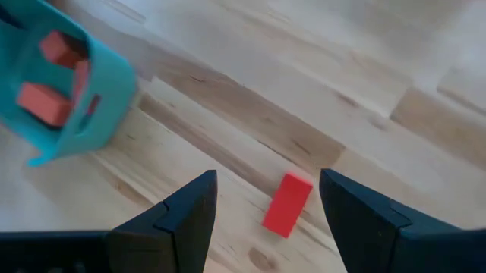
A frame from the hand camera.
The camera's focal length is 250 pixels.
Determine the axial distance between the fingertips and the orange block at (39, 99). Approx. 7.6 in.
Which is closer to the manipulator's fingertips, the teal tray at (31, 18) or the red block at (291, 196)? the red block
Looking at this frame, should the TCP go left to align with the orange block at (39, 99)? Yes
